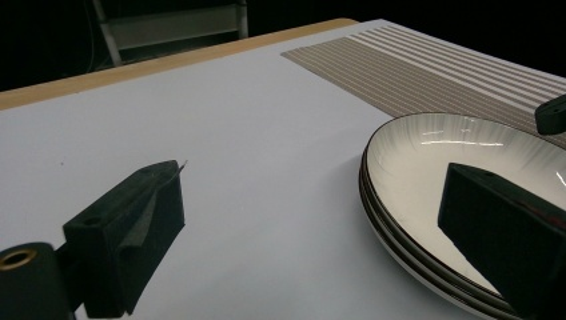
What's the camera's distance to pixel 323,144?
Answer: 30 centimeters
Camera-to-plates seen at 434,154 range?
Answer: 27 centimeters
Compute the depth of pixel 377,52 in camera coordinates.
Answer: 48 centimeters
